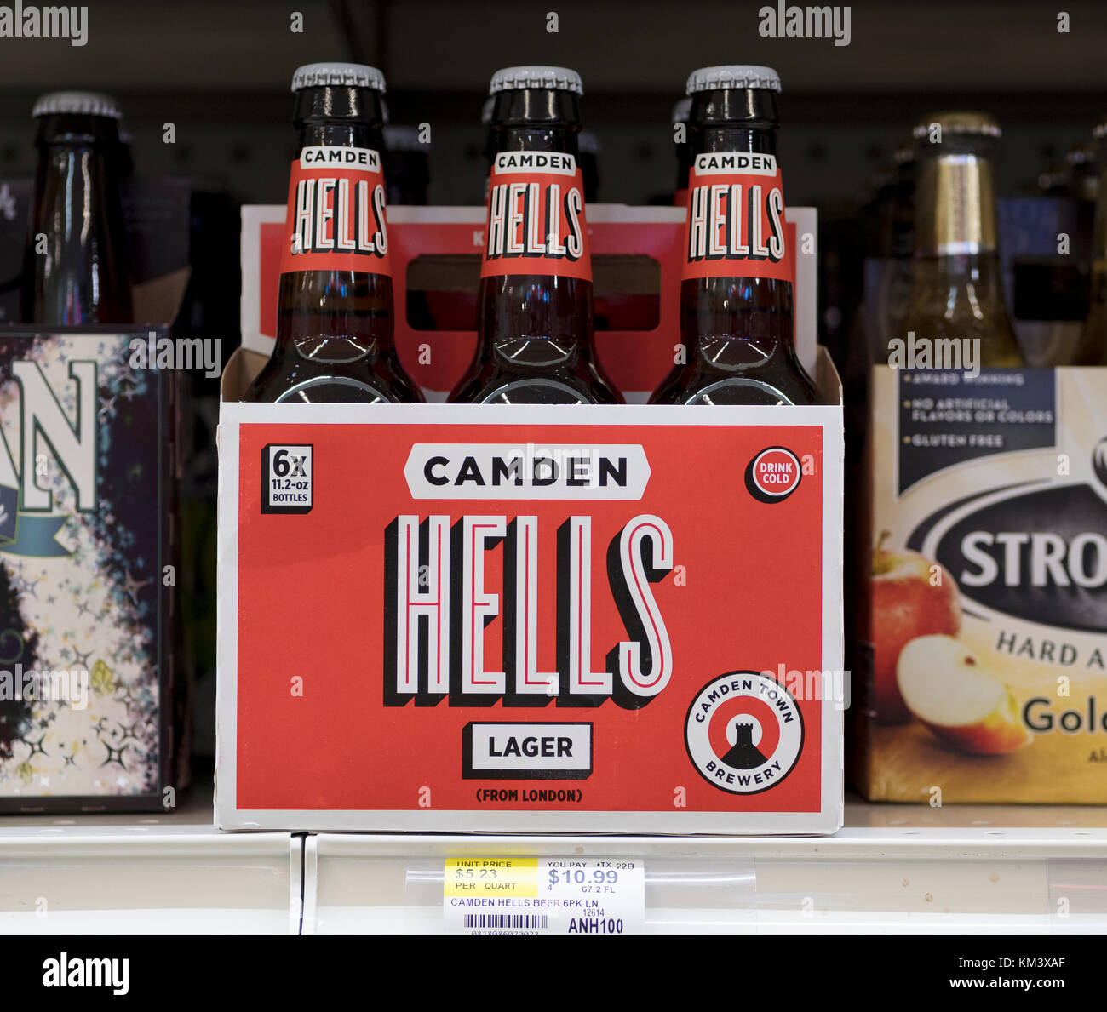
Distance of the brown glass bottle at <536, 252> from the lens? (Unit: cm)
57.8 cm
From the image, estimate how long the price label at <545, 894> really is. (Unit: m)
0.058 m
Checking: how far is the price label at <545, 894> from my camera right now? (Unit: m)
0.527 m
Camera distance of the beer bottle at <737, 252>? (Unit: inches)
22.7 in
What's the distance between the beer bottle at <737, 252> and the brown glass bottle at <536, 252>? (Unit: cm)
6.3 cm
